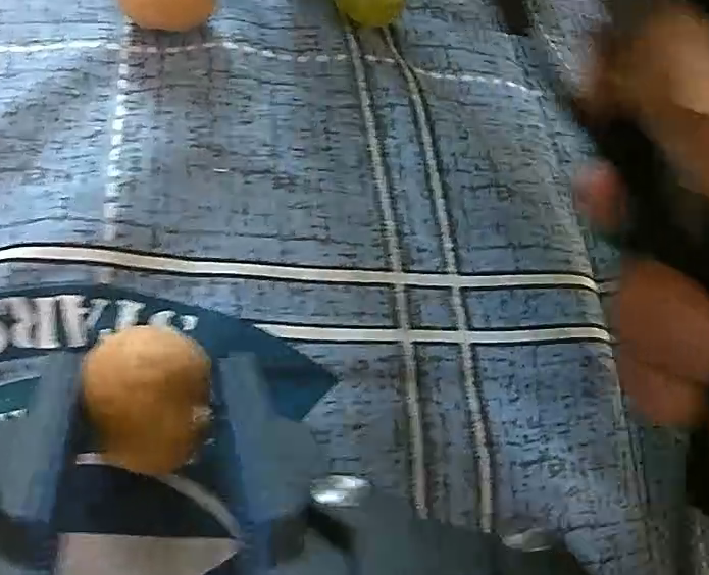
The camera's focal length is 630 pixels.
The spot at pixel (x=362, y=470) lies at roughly 13 cm from the camera.
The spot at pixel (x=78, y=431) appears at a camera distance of 10 cm.
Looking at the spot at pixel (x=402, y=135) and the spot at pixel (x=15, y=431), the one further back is the spot at pixel (x=402, y=135).
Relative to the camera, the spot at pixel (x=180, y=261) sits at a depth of 14 cm.
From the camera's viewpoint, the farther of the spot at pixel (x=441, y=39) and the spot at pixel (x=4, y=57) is the spot at pixel (x=441, y=39).
